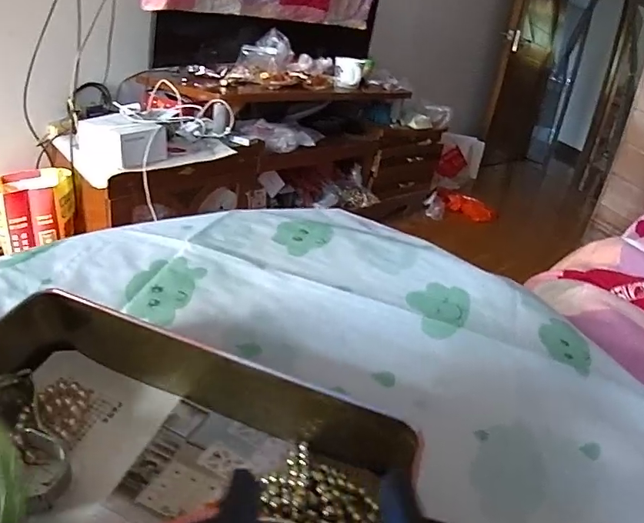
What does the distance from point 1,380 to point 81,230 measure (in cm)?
118.8

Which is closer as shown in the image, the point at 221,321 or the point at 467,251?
the point at 221,321

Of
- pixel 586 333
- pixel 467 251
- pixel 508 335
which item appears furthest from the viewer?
pixel 467 251

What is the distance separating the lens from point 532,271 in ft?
6.25

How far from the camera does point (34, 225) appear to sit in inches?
43.25

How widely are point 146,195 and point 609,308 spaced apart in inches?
37.66

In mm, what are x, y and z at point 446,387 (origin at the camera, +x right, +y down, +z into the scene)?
(72, 70, 256)

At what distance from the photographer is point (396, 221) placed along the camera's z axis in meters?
1.96

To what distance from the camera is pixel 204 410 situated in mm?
216

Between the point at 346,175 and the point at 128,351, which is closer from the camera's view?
the point at 128,351

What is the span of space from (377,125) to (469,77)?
4.266 ft

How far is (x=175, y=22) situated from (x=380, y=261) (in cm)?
122.7

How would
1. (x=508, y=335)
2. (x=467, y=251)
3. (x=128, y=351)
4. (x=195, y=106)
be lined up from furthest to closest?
1. (x=467, y=251)
2. (x=195, y=106)
3. (x=508, y=335)
4. (x=128, y=351)

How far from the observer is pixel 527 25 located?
2.71m

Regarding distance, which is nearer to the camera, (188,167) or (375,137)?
(188,167)

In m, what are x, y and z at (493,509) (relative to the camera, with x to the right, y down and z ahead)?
(0.082, 0.113, 0.188)

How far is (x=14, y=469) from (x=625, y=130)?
10.241 ft

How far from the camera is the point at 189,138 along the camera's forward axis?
3.829ft

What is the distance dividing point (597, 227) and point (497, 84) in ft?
3.63

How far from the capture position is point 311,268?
33.3 centimetres

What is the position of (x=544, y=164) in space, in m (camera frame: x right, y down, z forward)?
(1.988, -0.960, 3.913)

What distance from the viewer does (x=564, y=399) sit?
0.26 metres

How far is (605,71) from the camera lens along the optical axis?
383.8cm
